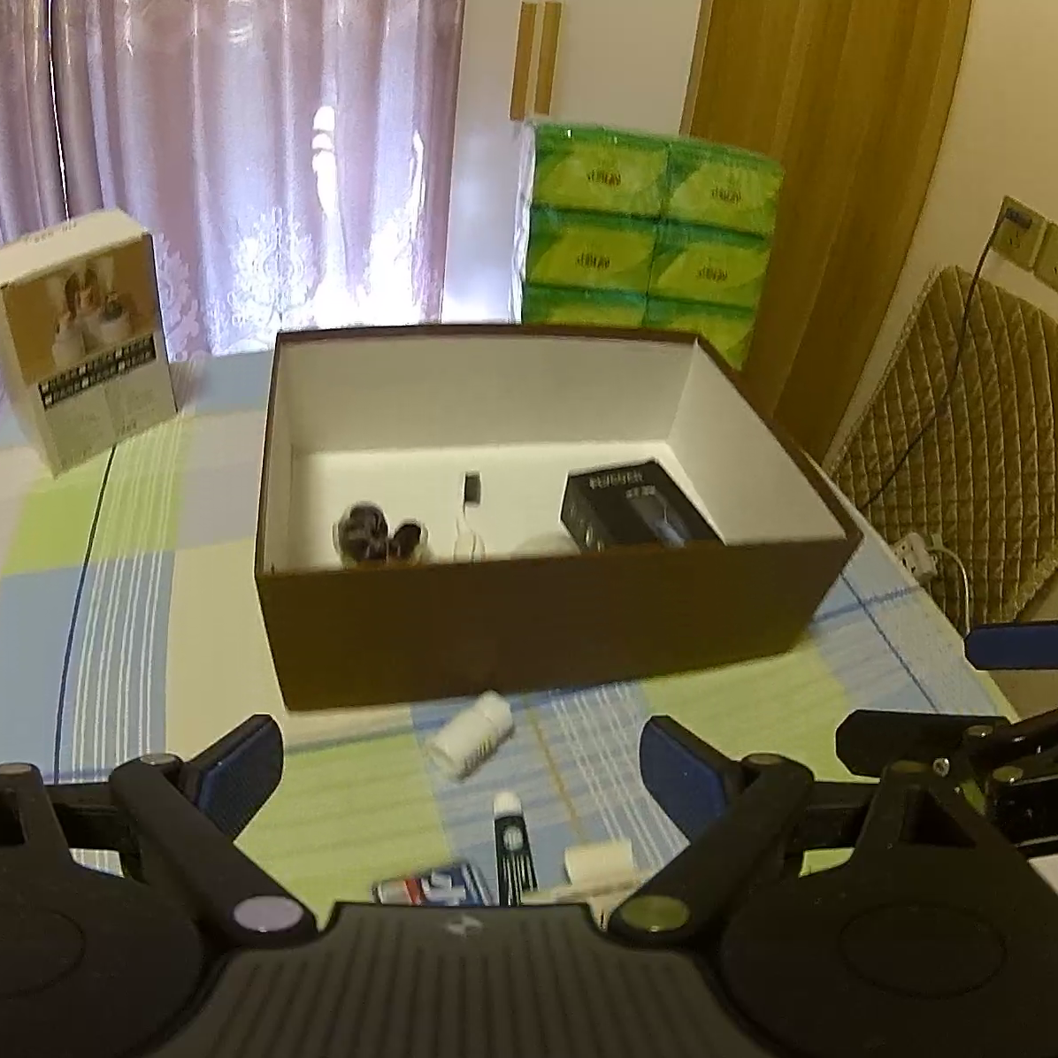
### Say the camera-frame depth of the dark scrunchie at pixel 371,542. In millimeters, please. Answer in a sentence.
The camera sees the dark scrunchie at pixel 371,542 at a depth of 420 mm.

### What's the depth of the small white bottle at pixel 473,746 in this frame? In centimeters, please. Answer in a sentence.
The camera is separated from the small white bottle at pixel 473,746 by 35 cm.

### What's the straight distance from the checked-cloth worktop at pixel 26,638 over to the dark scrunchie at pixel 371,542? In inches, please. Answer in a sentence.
In the real scene, the checked-cloth worktop at pixel 26,638 and the dark scrunchie at pixel 371,542 are separated by 10 in, point to point.

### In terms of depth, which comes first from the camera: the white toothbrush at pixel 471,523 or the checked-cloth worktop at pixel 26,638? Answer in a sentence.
Comparing how far the white toothbrush at pixel 471,523 and the checked-cloth worktop at pixel 26,638 are from the camera, the nearer is the checked-cloth worktop.

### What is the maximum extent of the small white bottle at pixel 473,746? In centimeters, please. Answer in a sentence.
From one end to the other, the small white bottle at pixel 473,746 is roughly 5 cm.

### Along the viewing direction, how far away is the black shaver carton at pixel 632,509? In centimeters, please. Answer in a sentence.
The camera sees the black shaver carton at pixel 632,509 at a depth of 45 cm.

